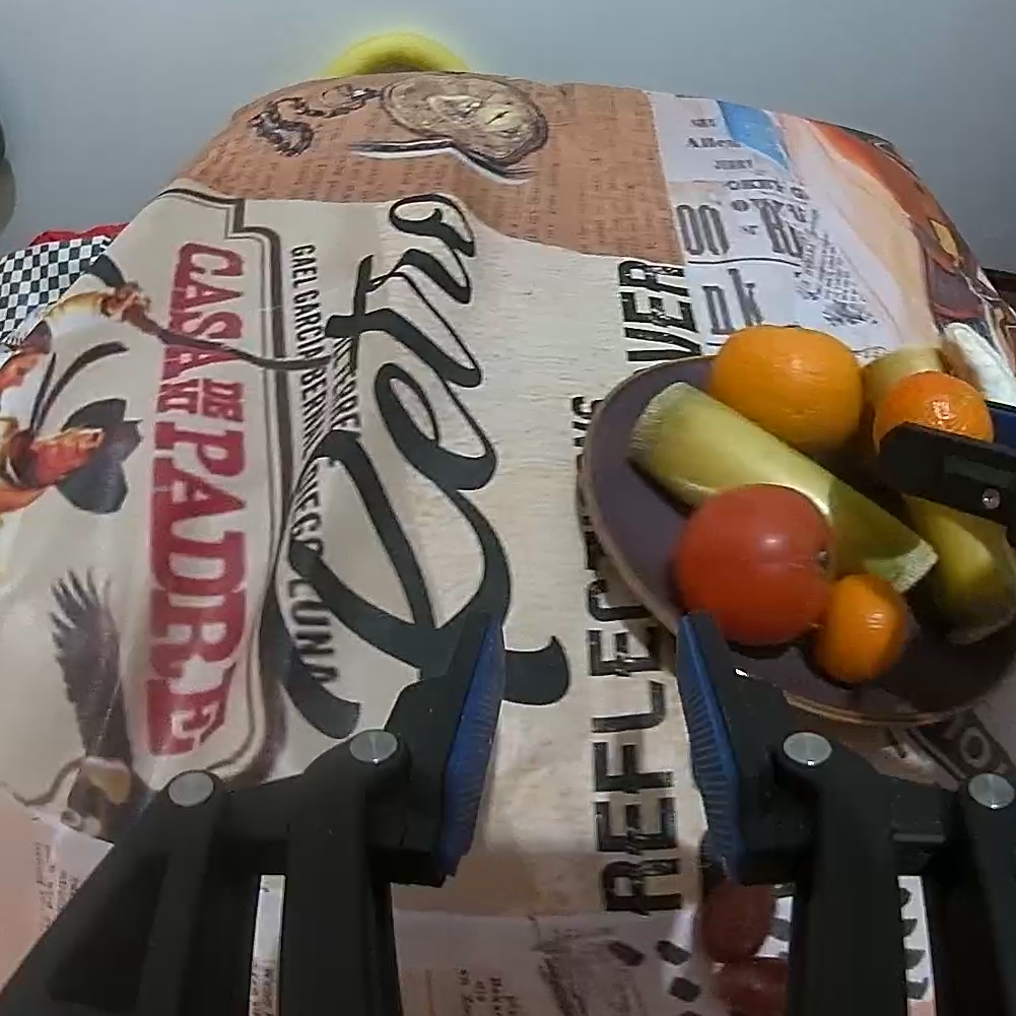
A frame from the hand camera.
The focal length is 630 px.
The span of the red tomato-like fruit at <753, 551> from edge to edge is 1.8 inches.
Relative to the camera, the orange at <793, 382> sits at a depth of 8.8 inches.
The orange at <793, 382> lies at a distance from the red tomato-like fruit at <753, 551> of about 3.5 inches.
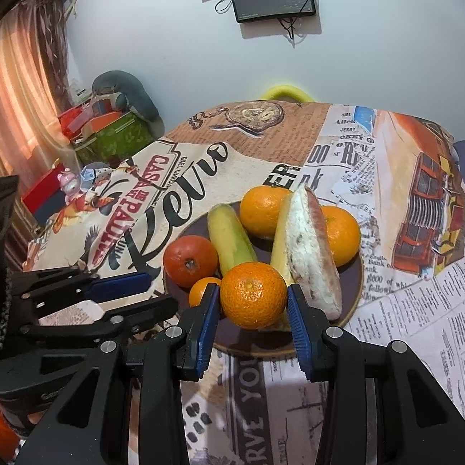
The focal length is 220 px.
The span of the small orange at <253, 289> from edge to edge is 1.3 inches.
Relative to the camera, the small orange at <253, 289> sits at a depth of 4.2 inches.
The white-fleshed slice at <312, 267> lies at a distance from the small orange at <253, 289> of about 1.8 inches.
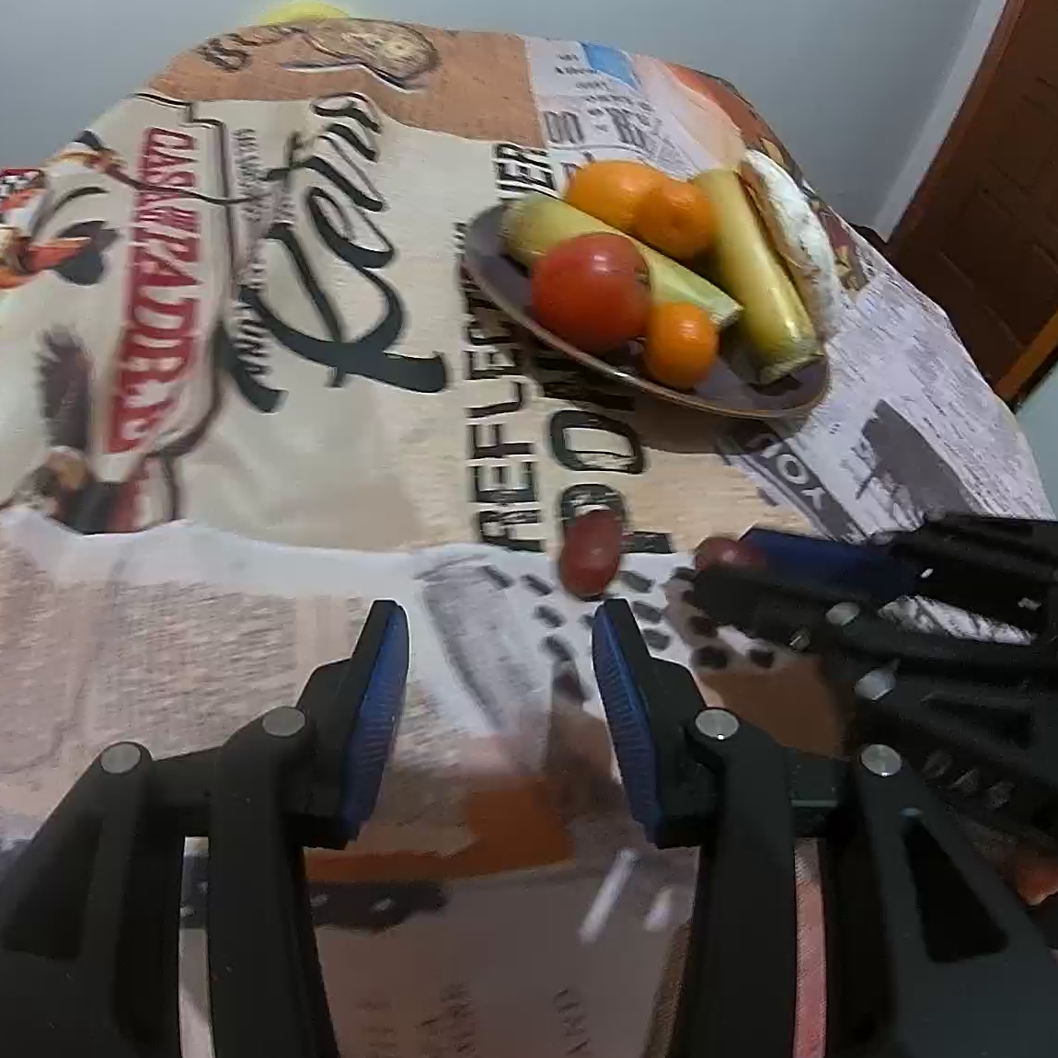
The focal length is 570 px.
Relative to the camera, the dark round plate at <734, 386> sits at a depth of 9.3 inches.
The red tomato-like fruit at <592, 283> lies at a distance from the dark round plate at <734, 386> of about 3.5 inches.
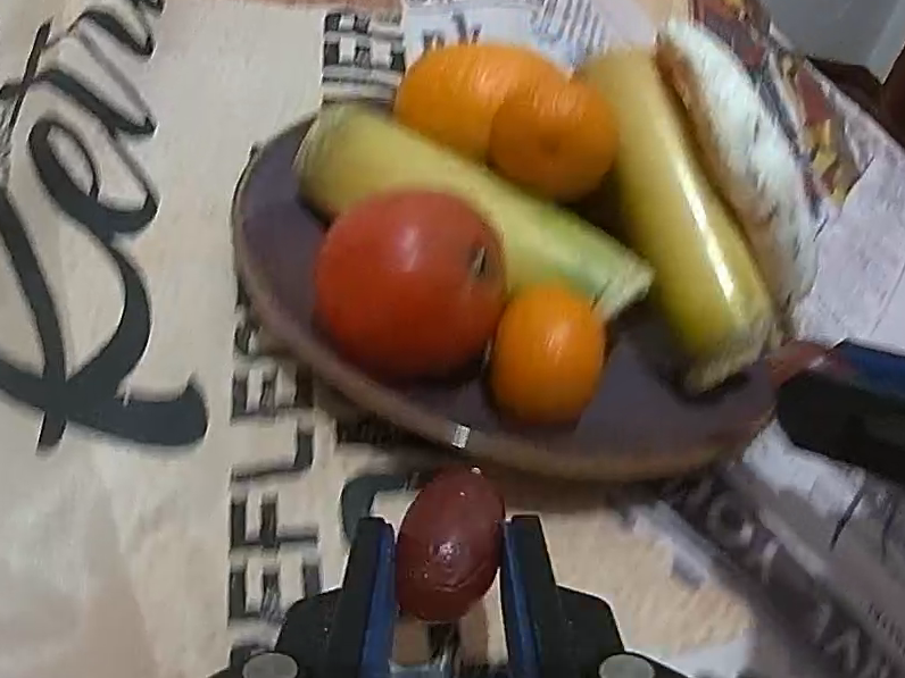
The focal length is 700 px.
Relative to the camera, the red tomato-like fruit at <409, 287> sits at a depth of 6.2 inches.
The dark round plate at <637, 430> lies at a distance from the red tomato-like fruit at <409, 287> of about 2.9 inches.
